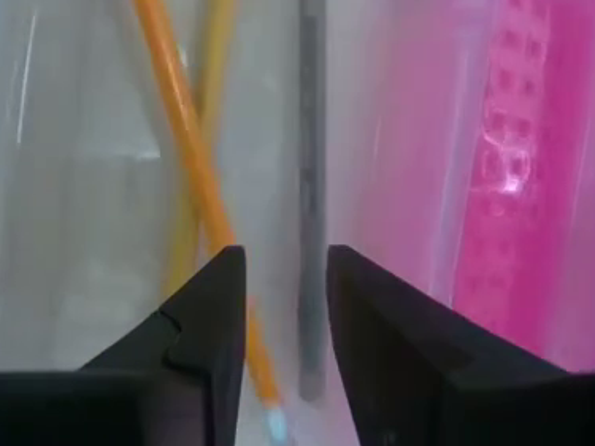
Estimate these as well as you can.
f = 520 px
Operator: Forward distance along the gripper's axis, fingertips to the grey pencil, in centimeters?
Robot: Moving straight along its axis, the tool tip reaches the level of the grey pencil after 6.5 centimeters.
Operator: Which way should I jog the tool to line it up with the grey pencil, left or right?
Robot: Compared with the jaws, the grey pencil is off to the right.
Operator: wrist cam: the grey pencil above or below the jaws' center line, how far
[centimeters]
Robot: To line the gripper up with the grey pencil in its own frame, it must move 0.7 centimeters up.
